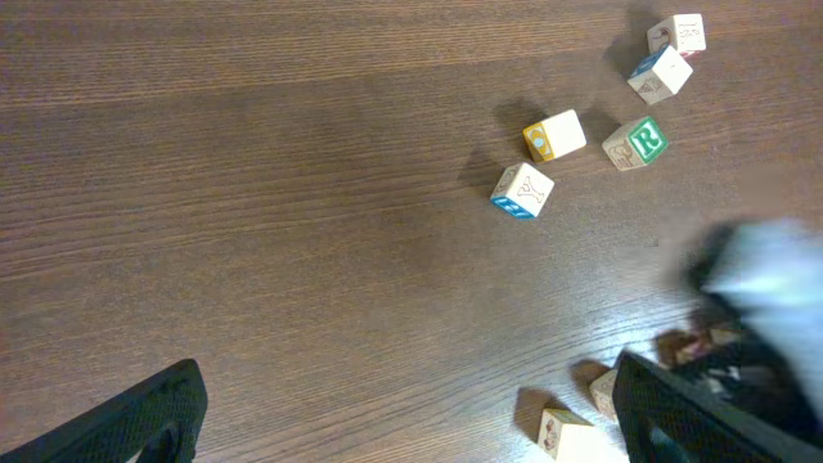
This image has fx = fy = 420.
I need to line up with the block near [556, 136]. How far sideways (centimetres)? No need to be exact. Right by 11 centimetres
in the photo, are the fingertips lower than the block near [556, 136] Yes
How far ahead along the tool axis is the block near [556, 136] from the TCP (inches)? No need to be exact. ~10 inches
